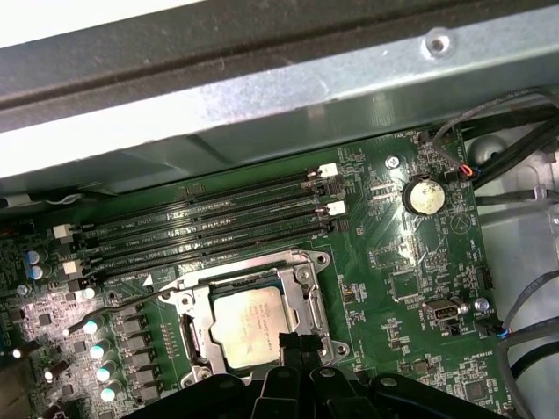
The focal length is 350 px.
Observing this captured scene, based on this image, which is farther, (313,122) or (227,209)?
(227,209)

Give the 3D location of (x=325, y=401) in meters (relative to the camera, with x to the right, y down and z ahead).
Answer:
(0.013, 0.054, 0.097)

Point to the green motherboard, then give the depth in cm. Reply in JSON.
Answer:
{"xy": [393, 263], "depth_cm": 20.5}

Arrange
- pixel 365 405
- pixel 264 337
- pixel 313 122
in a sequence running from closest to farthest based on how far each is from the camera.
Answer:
1. pixel 365 405
2. pixel 313 122
3. pixel 264 337

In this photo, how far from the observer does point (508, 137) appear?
0.22 metres

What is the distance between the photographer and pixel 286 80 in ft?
0.17

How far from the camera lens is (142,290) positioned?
0.671 ft

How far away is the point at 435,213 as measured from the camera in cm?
20.4

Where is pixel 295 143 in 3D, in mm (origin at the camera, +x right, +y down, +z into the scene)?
(8, -33, 173)

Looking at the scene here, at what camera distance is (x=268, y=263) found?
0.20m

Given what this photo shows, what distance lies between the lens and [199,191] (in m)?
0.20

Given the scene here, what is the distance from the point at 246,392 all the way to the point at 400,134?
0.16 m

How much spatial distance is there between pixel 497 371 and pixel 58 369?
0.26 meters

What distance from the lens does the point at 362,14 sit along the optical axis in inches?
2.04

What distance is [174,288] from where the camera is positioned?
0.20 meters

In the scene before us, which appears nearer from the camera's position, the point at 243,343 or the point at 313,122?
the point at 313,122

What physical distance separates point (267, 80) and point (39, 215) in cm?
20.5

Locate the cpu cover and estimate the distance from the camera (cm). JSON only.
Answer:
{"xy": [309, 292], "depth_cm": 19.9}

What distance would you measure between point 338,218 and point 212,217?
7.3 centimetres
